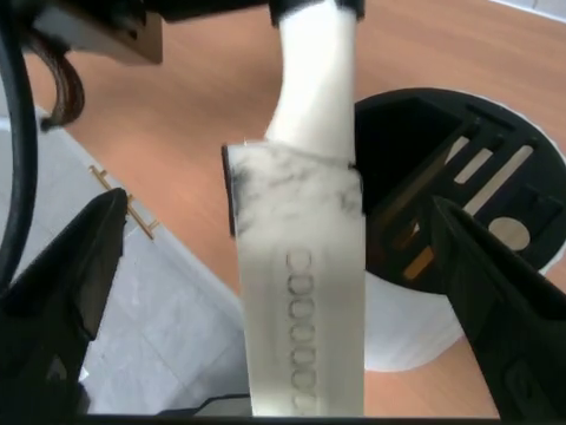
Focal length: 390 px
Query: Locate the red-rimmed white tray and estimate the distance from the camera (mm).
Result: Red-rimmed white tray not found.
Query: What's the camera depth reading for the spot at (333, 188)?
Result: 128 millimetres.
Query: I'd like the distance from the camera to the spot at (51, 162).
Result: 997 millimetres.
